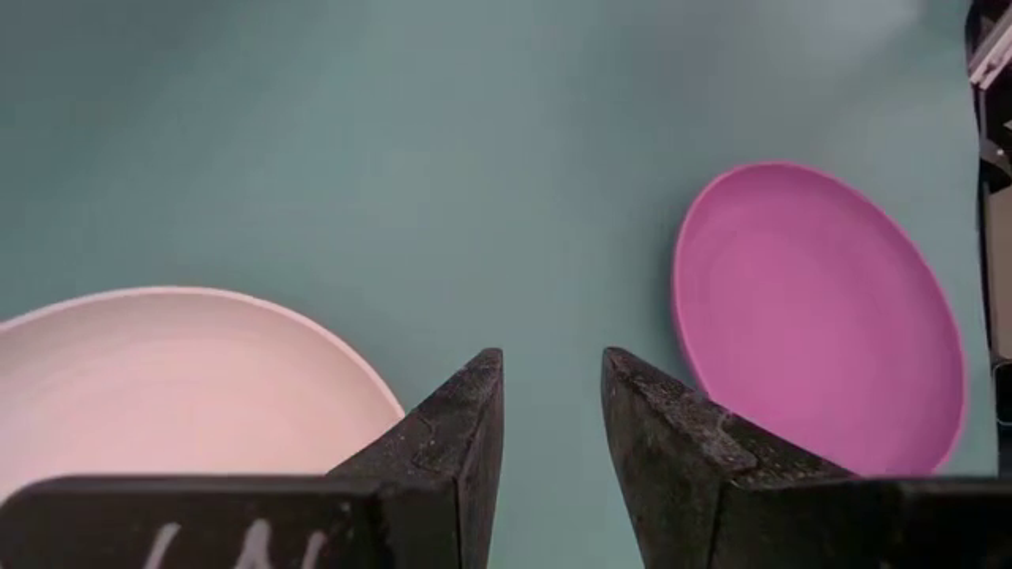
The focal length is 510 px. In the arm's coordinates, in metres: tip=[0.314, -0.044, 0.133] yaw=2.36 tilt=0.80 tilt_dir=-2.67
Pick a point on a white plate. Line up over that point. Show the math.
White plate: at (177, 380)
Spot straight below the gripper: (444, 443)
Error right in the image ≈ -0.107 m
Error up in the image ≈ 0.020 m
Image right, in the arm's axes = (cos(yaw), sin(yaw)) = (cos(2.36), sin(2.36)) = (-0.710, 0.704)
Image up, in the arm's axes = (-sin(yaw), cos(yaw)) = (-0.704, -0.710)
Move = error right * image right + error up * image up = -0.107 * (-0.710, 0.704) + 0.020 * (-0.704, -0.710) = (0.062, -0.090) m
Goal = tip + move = (0.314, -0.044) + (0.062, -0.090) = (0.376, -0.134) m
Length of the move = sqrt(0.062^2 + (-0.090)^2) = 0.109 m
Lined up before moving (within 0.02 m)? 0.109 >= 0.02, so no
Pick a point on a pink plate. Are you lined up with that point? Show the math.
Pink plate: at (816, 323)
Spot straight below the gripper: (444, 443)
Error right in the image ≈ 0.216 m
Error up in the image ≈ 0.073 m
Image right, in the arm's axes = (cos(yaw), sin(yaw)) = (cos(2.36), sin(2.36)) = (-0.710, 0.704)
Image up, in the arm's axes = (-sin(yaw), cos(yaw)) = (-0.704, -0.710)
Move = error right * image right + error up * image up = 0.216 * (-0.710, 0.704) + 0.073 * (-0.704, -0.710) = (-0.205, 0.100) m
Goal = tip + move = (0.314, -0.044) + (-0.205, 0.100) = (0.109, 0.056) m
Length of the move = sqrt((-0.205)^2 + 0.100^2) = 0.228 m
Lined up (within 0.02 m)? 0.228 >= 0.02, so no
